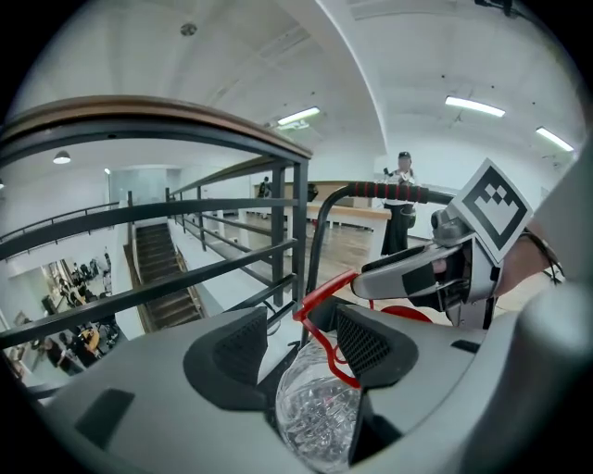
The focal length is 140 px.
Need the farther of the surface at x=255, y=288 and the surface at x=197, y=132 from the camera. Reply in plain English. The surface at x=255, y=288 sits farther back.
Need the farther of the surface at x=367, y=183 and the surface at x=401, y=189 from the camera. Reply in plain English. The surface at x=367, y=183 sits farther back.
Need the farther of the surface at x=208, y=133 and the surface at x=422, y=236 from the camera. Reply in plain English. The surface at x=422, y=236 sits farther back.
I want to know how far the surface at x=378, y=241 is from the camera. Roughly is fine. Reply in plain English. It's roughly 631 mm from the lens.
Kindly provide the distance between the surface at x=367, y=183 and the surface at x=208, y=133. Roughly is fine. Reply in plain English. Roughly 408 mm in a straight line.
